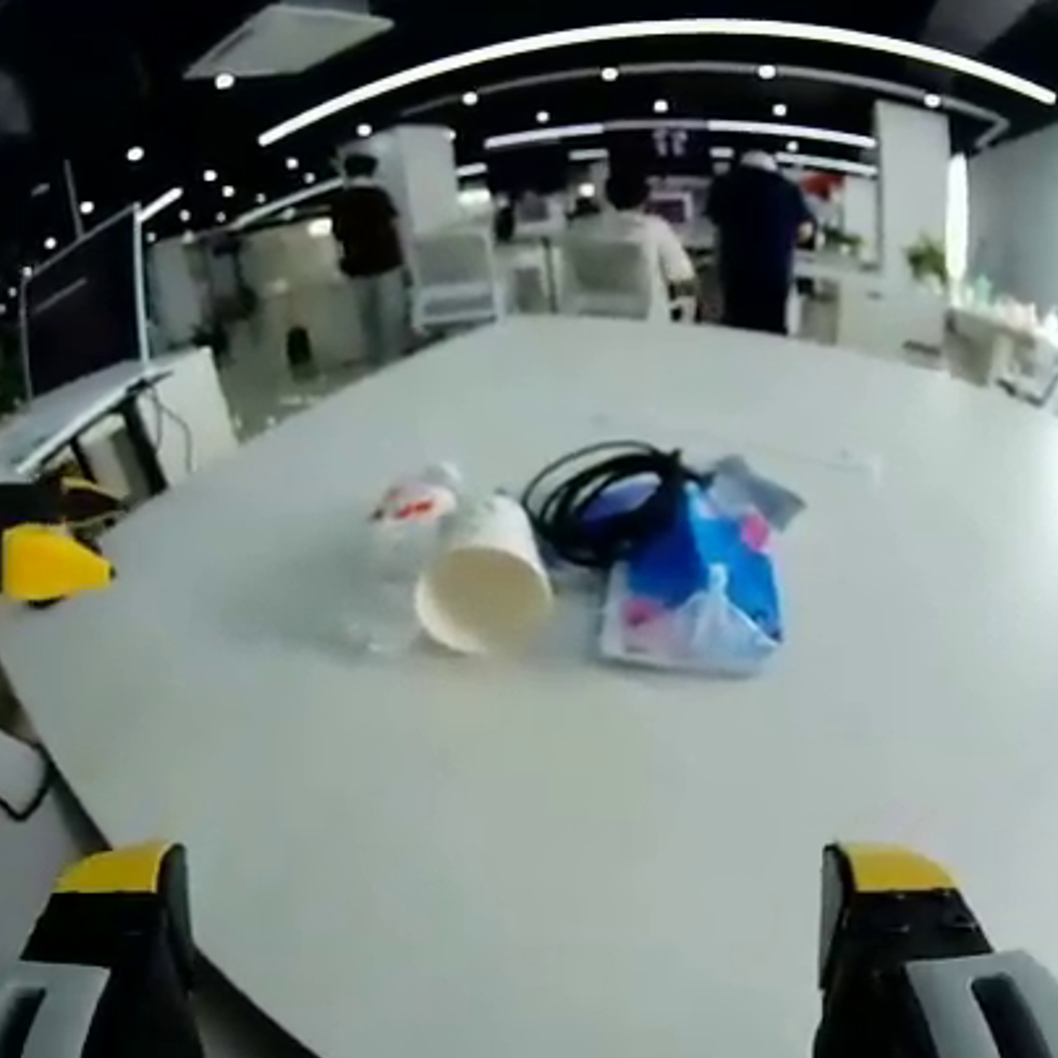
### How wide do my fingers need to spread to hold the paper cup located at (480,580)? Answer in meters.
0.067 meters.

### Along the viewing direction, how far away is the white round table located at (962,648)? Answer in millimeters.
257 millimeters.

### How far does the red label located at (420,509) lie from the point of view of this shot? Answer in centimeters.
33.9 centimeters.

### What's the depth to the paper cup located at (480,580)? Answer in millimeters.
284 millimeters.

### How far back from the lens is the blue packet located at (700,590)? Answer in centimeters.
25.8 centimeters.

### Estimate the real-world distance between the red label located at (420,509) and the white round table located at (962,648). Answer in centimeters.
35.7 centimeters.

